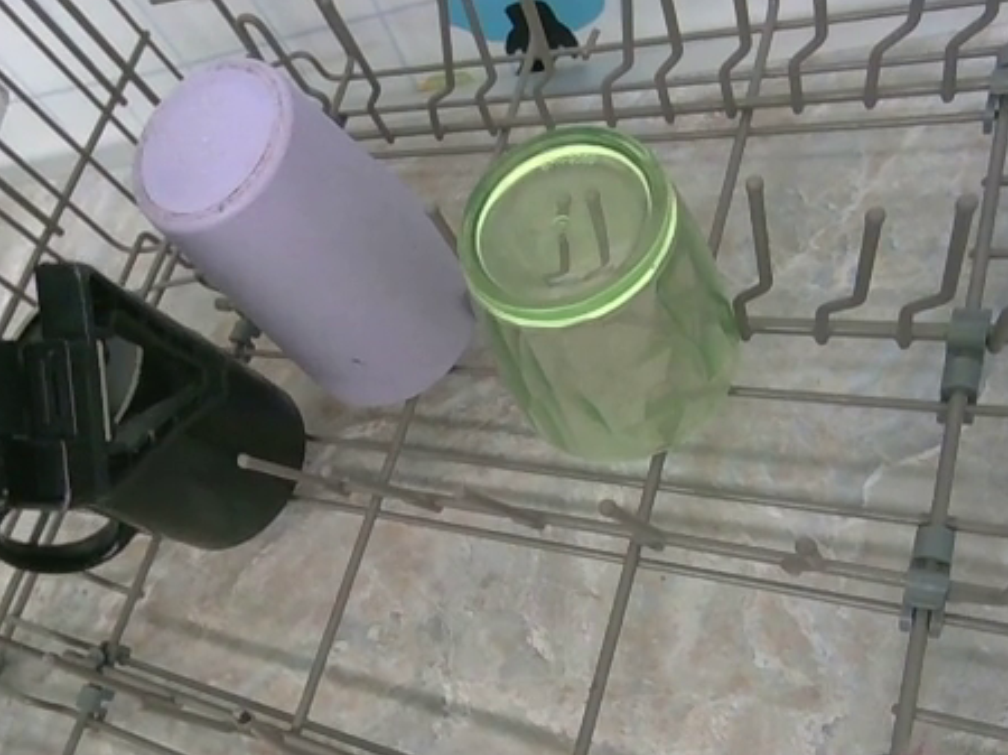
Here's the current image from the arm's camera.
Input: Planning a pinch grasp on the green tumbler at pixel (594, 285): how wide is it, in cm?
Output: Somewhere near 6.8 cm.
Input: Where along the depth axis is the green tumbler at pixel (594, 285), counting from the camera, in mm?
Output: It's roughly 244 mm from the lens.
